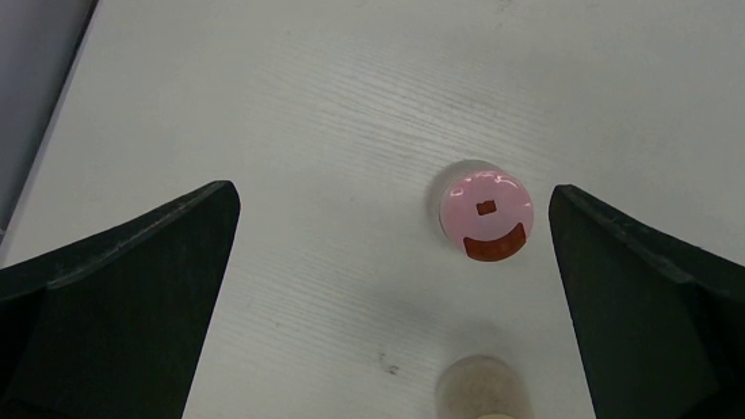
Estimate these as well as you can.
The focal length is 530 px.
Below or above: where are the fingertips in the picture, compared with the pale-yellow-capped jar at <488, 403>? above
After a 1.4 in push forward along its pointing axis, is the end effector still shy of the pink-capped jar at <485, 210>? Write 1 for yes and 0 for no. 1
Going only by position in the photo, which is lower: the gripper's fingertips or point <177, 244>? point <177, 244>
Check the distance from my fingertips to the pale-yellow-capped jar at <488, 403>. approx. 8.1 in
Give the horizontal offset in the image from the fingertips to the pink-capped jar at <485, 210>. 1.6 in right
